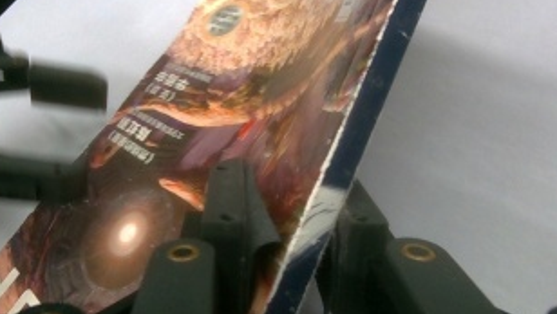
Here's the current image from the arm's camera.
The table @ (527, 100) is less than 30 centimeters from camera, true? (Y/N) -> Y
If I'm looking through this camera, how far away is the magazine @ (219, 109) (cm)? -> 18.6 centimeters or so.
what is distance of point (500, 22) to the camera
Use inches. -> That's 6.4 inches.
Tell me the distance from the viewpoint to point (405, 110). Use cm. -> It's 15.5 centimeters away.
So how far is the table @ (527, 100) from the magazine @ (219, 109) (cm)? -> Roughly 12.1 centimeters.
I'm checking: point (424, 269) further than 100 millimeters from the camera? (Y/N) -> N
